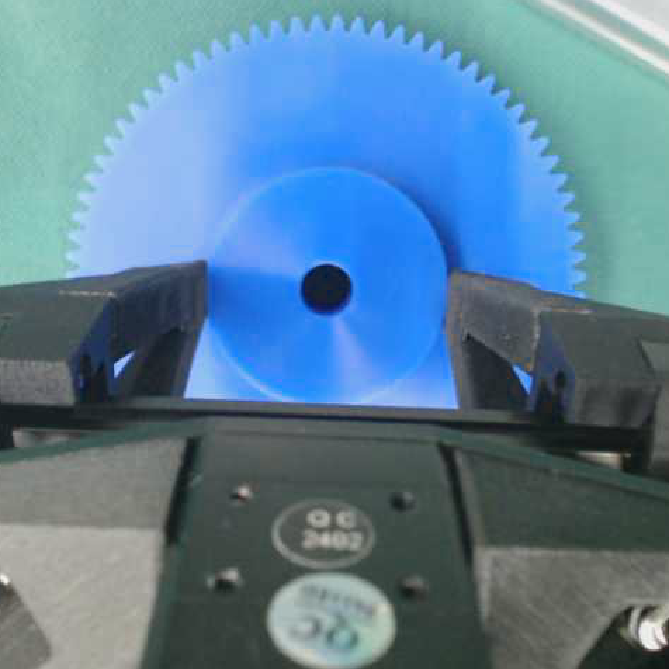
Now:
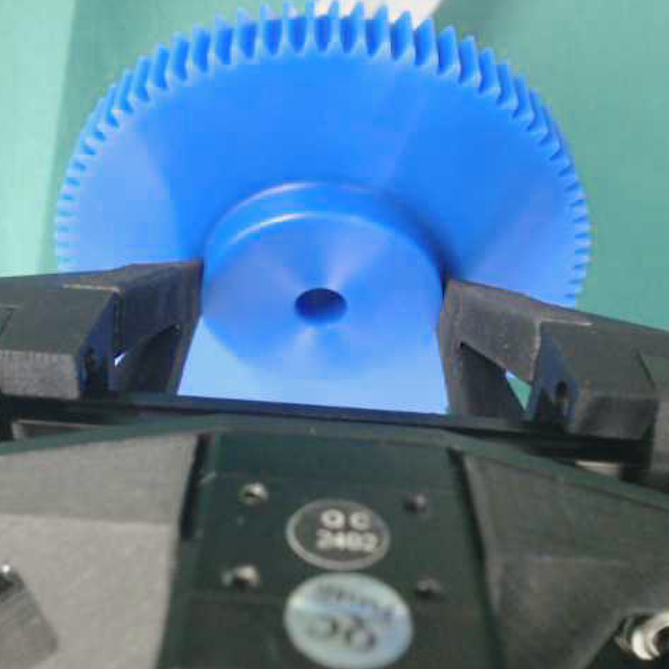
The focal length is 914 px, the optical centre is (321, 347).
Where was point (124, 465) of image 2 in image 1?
moved
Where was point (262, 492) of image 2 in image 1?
moved
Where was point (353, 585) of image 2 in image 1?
moved
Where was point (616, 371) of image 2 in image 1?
moved
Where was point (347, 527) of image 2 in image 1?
moved
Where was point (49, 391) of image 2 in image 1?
moved
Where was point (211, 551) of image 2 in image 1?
on the gripper
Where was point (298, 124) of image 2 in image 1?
out of view
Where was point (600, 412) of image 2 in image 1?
moved
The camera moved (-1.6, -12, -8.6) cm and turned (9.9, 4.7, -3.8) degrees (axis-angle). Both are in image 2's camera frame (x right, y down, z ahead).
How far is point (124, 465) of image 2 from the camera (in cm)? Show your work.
Same point in image 1: it moved, so can't triangulate
Depth by eye ≈ 9.3 cm
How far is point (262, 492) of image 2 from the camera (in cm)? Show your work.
Same point in image 1: it moved, so can't triangulate
Depth by eye ≈ 8.7 cm
